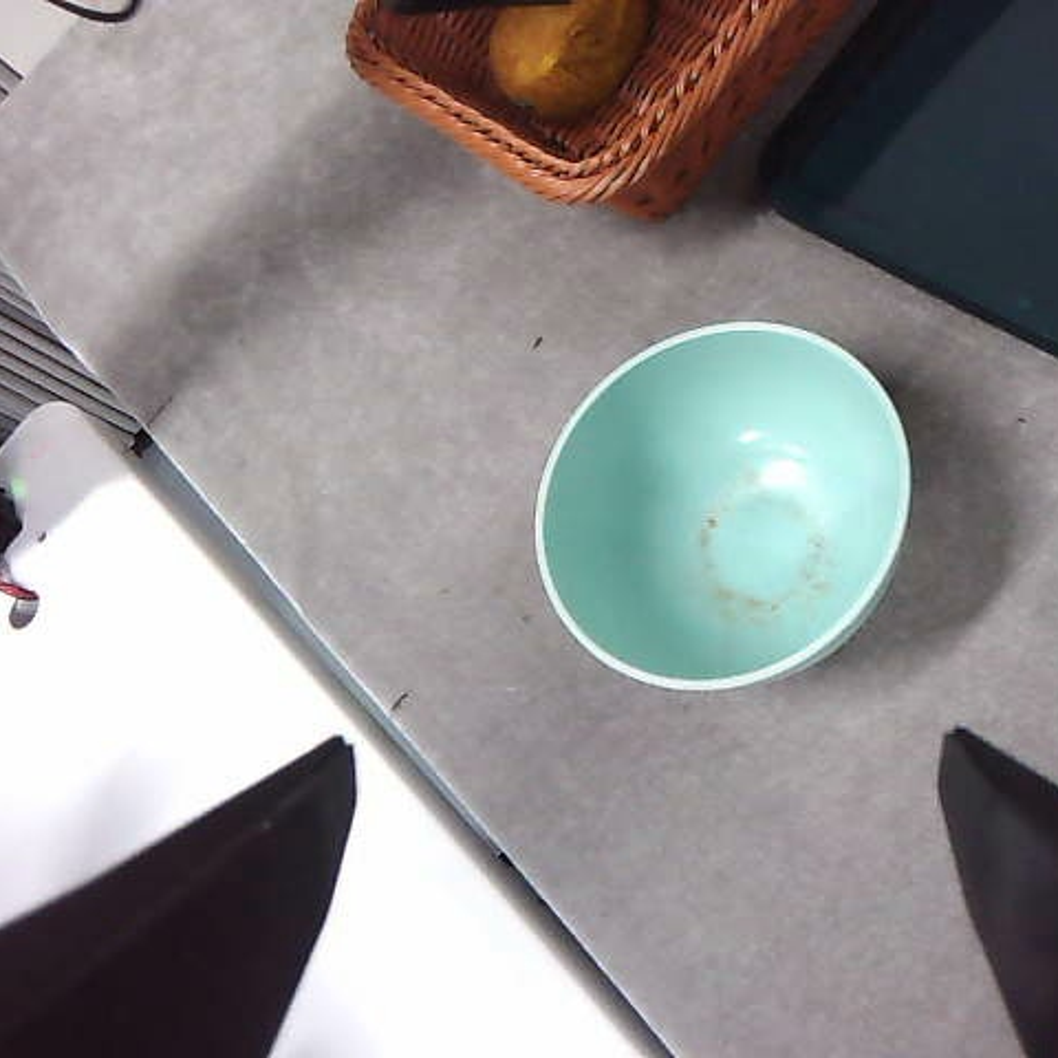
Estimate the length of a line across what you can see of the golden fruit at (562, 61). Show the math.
True span ≈ 6.2 cm
Edge pixels: (490, 61), (633, 61)
Span in the image = 633 − 490 = 143 px
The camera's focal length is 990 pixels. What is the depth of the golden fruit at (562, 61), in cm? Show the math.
Depth = focal length × true span / span in the image = 990 × 6.2 / 143 = 42.9 cm
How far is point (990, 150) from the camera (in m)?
0.365
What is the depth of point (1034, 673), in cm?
30.2
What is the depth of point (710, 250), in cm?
40.5
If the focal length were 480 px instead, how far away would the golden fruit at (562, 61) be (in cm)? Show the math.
Depth = focal length × true span / span in the image = 480 × 6.2 / 143 = 20.8 cm
